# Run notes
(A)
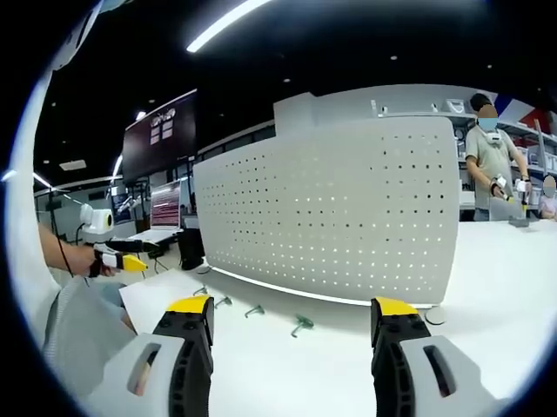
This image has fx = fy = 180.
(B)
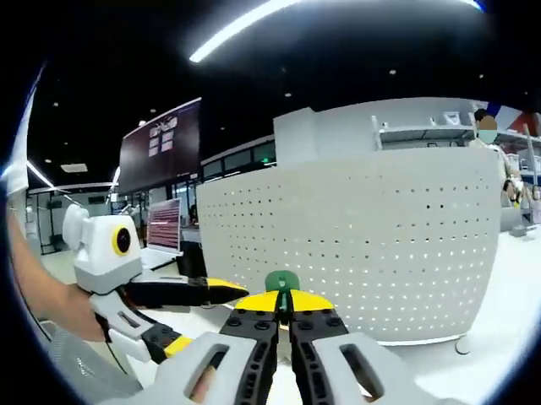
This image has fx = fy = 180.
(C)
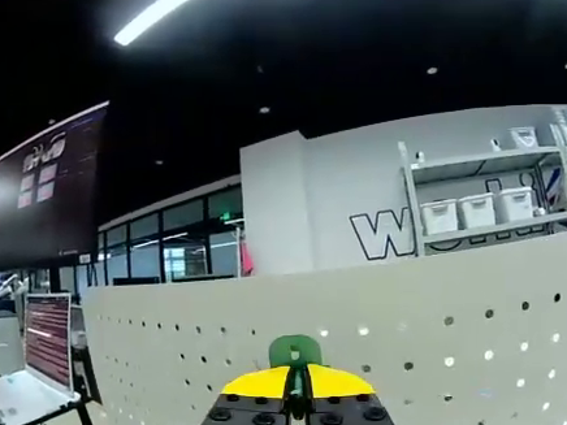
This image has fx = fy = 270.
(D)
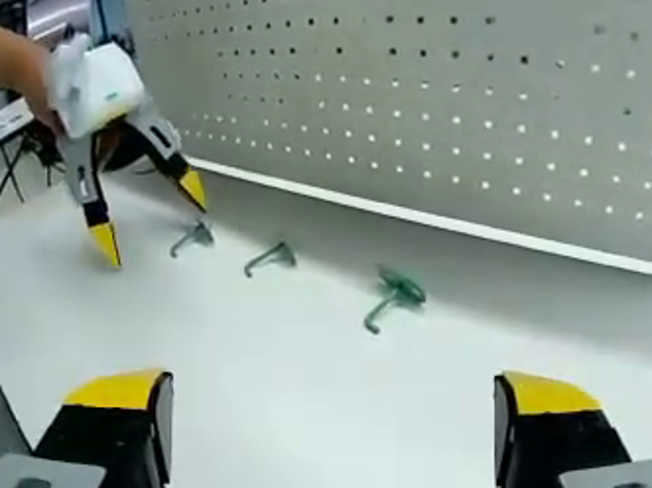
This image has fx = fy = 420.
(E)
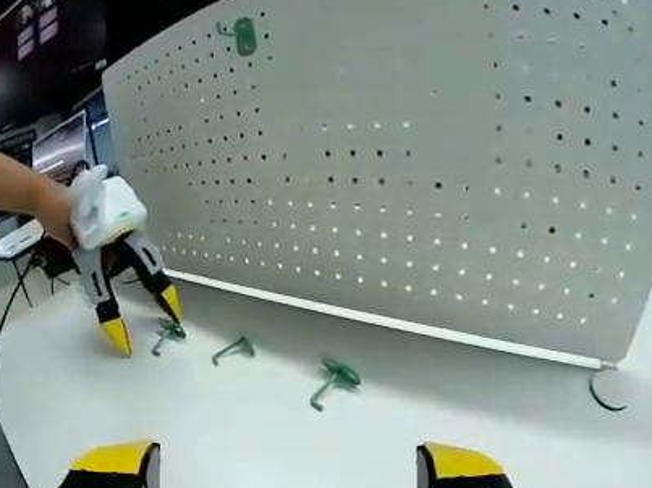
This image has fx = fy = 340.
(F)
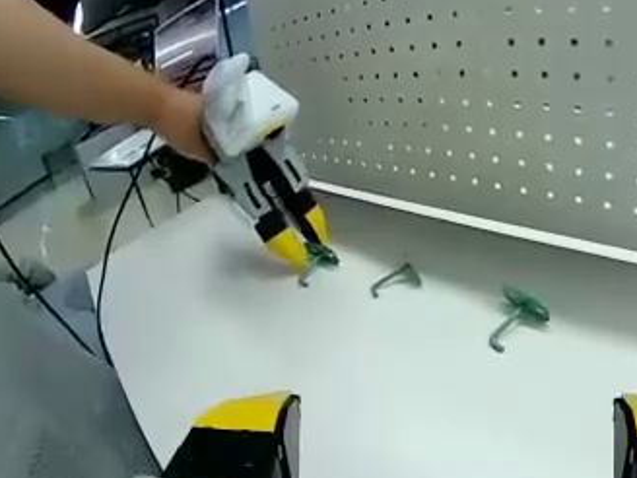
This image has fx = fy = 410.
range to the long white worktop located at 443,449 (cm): 20
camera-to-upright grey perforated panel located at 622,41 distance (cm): 19
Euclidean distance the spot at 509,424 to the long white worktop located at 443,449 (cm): 4
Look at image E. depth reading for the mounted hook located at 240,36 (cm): 31
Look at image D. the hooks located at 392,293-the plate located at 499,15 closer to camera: plate
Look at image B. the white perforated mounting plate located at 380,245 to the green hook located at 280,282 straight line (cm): 20
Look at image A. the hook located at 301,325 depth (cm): 31
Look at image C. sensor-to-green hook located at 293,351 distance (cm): 12
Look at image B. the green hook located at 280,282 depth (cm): 12
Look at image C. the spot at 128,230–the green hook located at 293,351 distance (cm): 544
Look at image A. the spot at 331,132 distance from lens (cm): 32
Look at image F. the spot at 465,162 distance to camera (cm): 36
